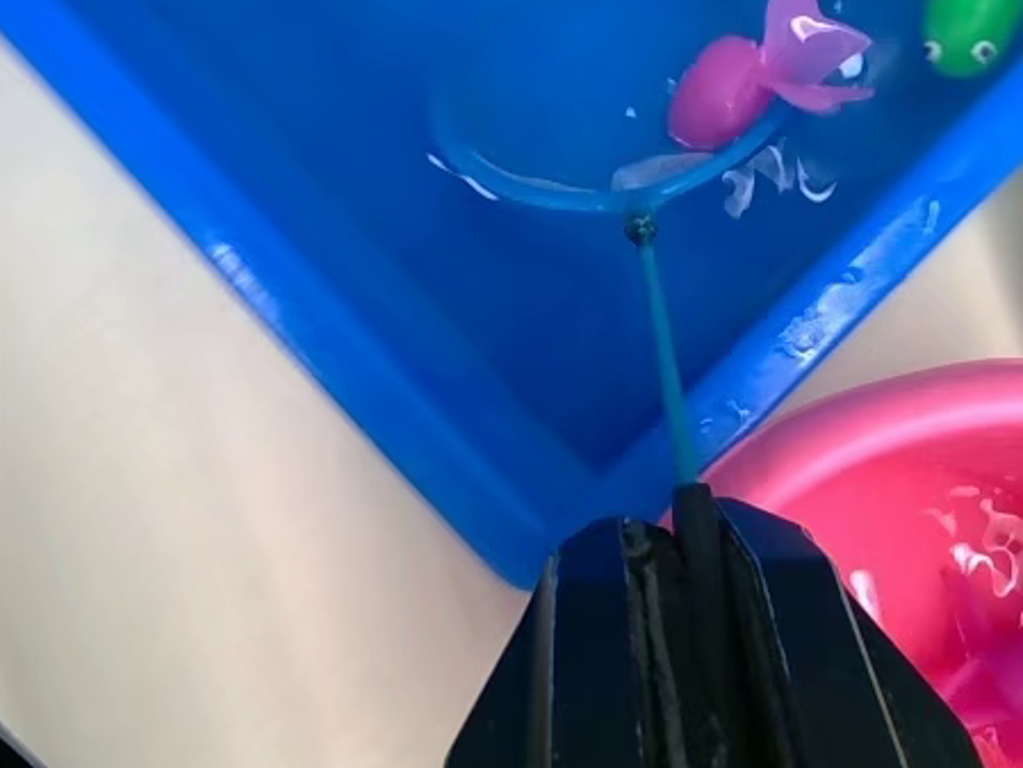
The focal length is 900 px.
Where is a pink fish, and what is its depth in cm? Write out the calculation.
Pixel: (771, 67)
Opposite edges: (673, 138), (840, 24)
Span in the image = sqrt((840 - 673)**2 + (138 - 24)**2) = 202 px
Real span ~ 3.8 cm
Distance from the camera = focal length * real span / span in the image = 900 * 3.8 / 202 = 16.9 cm
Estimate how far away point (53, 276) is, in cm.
20.9
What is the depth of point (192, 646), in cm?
20.3
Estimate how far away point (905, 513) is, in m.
0.169
